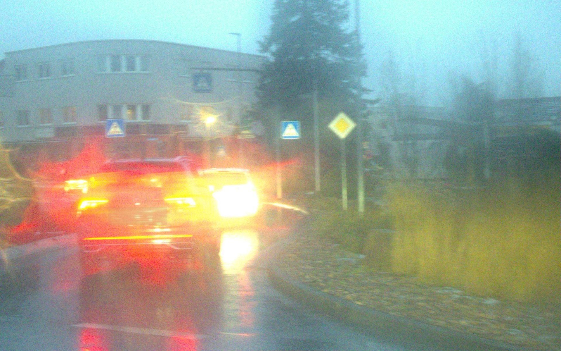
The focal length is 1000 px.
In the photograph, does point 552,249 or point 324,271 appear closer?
point 552,249

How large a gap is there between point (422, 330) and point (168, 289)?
541cm

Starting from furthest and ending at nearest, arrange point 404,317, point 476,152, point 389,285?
1. point 476,152
2. point 389,285
3. point 404,317

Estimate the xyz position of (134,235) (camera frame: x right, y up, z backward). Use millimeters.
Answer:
(-1894, -835, -13169)

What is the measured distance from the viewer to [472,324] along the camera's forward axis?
8.66 meters

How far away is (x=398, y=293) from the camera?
423 inches

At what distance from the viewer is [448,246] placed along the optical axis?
1259cm

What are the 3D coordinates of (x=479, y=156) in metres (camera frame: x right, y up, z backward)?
(4.97, 0.39, -24.76)

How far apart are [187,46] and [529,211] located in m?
67.3

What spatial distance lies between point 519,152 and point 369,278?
11.1 m

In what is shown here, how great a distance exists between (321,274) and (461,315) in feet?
12.1

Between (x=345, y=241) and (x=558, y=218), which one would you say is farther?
(x=345, y=241)

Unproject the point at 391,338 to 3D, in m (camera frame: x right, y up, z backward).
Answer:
(0.99, -1.45, -8.77)

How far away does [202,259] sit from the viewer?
13256mm

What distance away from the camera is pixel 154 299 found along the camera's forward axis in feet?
43.2

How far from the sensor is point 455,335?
27.0 ft

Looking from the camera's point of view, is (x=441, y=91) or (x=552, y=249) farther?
(x=441, y=91)

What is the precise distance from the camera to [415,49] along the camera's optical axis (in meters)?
28.7

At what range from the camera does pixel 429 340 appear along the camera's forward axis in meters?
8.29

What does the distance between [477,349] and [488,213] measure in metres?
3.21

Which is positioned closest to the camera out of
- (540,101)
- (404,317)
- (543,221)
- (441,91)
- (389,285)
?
(404,317)

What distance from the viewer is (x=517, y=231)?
425 inches

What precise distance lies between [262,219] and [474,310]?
15.0 meters
